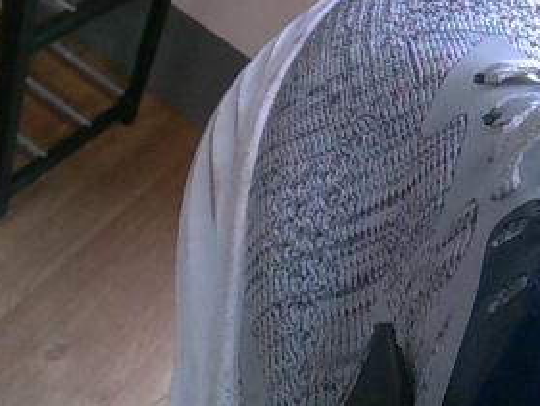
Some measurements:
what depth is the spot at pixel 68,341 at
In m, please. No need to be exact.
0.73 m
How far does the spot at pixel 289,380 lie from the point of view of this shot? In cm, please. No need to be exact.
11 cm
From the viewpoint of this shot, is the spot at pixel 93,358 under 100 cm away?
yes
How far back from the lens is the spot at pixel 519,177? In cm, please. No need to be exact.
9 cm
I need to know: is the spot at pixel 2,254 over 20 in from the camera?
yes
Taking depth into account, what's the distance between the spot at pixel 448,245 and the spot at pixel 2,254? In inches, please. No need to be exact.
29 in
